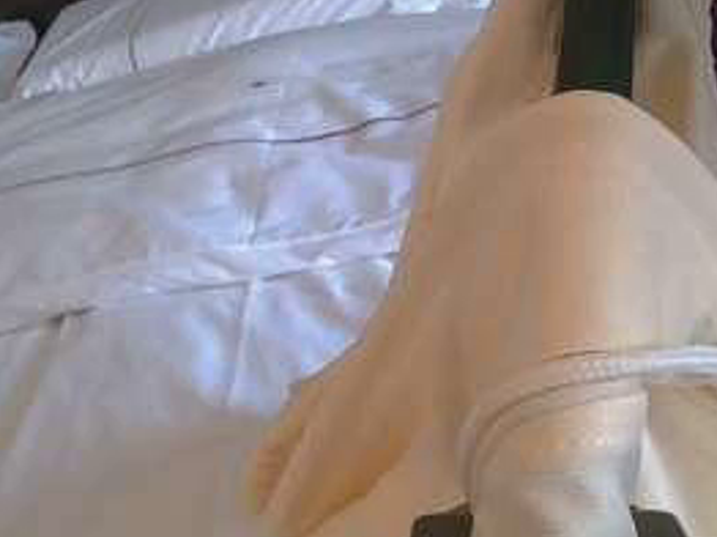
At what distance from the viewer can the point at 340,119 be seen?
1100 mm

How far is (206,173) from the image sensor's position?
1.082 metres

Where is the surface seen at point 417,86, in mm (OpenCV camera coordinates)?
(62, -185, 1103)

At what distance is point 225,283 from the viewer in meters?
0.965

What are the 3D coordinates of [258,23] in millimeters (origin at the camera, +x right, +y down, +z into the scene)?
(-133, -336, 1508)

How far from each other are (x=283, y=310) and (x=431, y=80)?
0.330m

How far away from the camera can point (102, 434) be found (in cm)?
83.5

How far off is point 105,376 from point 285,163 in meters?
0.284

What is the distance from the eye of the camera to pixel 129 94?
128.7 centimetres

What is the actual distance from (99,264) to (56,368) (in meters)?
0.118

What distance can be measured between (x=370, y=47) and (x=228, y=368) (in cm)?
50.5

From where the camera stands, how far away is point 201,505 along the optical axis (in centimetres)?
72.9

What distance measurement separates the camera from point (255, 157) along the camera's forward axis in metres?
1.086

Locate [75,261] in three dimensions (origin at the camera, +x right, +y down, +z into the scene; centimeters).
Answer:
(-25.7, -0.6, 102.6)

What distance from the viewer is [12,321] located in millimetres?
1024

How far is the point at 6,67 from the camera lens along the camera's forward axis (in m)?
1.869
